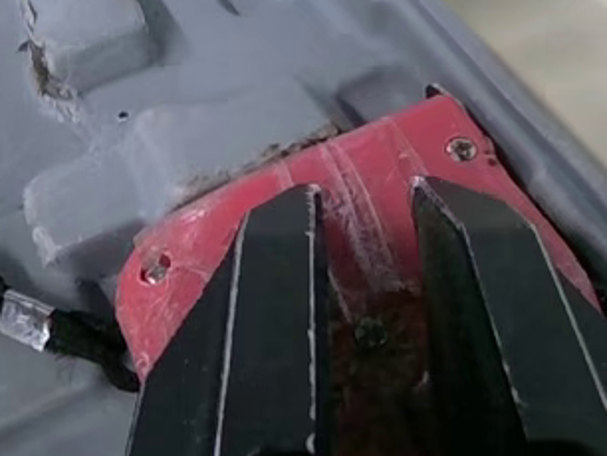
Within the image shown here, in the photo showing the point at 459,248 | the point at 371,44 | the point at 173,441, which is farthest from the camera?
the point at 371,44

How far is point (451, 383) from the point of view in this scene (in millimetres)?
78

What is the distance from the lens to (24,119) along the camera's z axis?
131 mm

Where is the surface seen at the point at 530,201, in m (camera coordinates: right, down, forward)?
(0.028, -0.003, 0.098)

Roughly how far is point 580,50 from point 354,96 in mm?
48

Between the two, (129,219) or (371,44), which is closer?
(129,219)

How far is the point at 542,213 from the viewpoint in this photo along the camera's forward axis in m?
0.095

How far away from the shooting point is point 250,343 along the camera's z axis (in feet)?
0.209

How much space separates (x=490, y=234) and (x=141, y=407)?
4.1 cm

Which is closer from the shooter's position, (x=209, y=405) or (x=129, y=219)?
(x=209, y=405)

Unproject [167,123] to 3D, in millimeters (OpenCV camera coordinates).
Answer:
(-20, -15, 112)

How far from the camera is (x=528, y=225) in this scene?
0.086 metres

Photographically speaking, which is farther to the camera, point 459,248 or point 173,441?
point 459,248

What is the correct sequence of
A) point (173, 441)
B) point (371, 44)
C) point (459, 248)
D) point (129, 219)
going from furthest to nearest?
point (371, 44) → point (129, 219) → point (459, 248) → point (173, 441)

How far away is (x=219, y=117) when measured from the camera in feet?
0.367

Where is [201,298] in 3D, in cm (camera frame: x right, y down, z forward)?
(-1.0, 0.6, 7.3)

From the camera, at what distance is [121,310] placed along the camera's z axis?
10.7cm

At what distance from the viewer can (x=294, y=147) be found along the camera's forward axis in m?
0.107

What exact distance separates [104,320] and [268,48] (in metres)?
0.055

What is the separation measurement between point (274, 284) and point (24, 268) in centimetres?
5.8

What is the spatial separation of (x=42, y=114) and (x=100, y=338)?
0.154 feet

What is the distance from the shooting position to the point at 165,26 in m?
0.138
